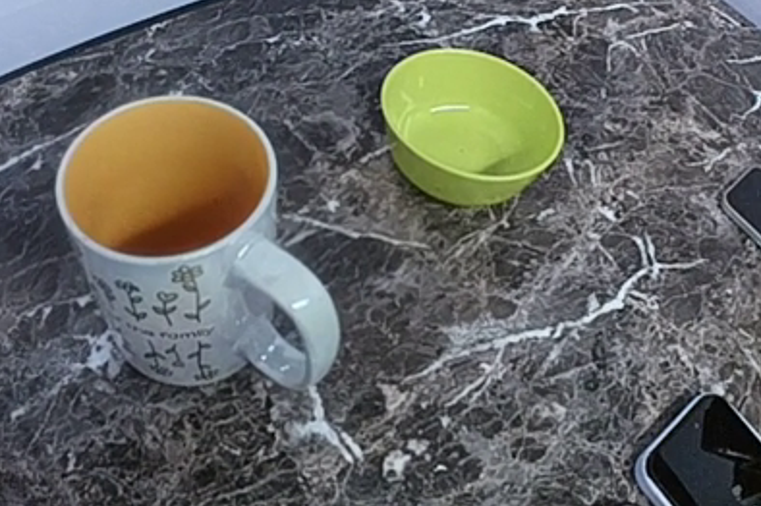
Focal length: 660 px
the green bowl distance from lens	43 cm
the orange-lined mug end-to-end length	13 cm
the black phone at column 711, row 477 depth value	29 cm
